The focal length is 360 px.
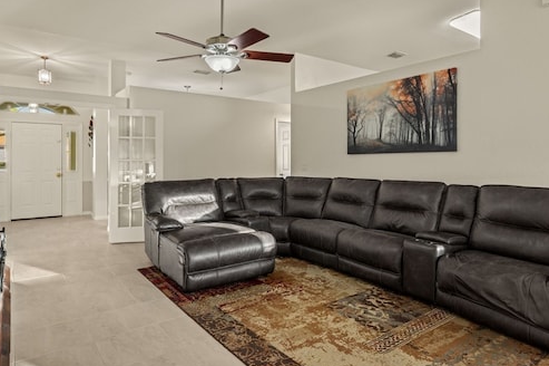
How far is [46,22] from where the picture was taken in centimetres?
429

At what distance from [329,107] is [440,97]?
5.62ft

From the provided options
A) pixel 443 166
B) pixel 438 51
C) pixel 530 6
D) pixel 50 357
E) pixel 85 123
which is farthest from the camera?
pixel 85 123

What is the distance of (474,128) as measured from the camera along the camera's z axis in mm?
3571

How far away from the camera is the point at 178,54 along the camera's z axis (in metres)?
5.64

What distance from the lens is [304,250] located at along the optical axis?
4.27 metres

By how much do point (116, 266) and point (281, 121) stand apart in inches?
191

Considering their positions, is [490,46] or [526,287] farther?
[490,46]

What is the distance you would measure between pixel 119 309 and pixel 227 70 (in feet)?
7.43

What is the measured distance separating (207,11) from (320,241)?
2.94m

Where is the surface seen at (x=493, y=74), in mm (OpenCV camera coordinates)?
(2056, -1023, 3401)

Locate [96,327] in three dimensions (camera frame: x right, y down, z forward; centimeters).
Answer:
(-130, 105, 268)

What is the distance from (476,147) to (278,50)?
10.7 ft

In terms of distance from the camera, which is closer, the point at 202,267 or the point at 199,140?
the point at 202,267

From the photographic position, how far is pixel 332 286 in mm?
3508

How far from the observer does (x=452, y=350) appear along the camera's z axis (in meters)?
2.38

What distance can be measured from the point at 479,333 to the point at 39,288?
147 inches

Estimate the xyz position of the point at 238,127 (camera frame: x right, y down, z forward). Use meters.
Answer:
(-0.73, -1.13, 7.36)

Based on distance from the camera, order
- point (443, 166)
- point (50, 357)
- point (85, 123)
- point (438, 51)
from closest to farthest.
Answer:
point (50, 357) < point (443, 166) < point (438, 51) < point (85, 123)

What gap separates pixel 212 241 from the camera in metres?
3.37

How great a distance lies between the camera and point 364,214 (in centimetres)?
412

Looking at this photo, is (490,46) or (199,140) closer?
(490,46)

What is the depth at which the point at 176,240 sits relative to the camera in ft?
11.2
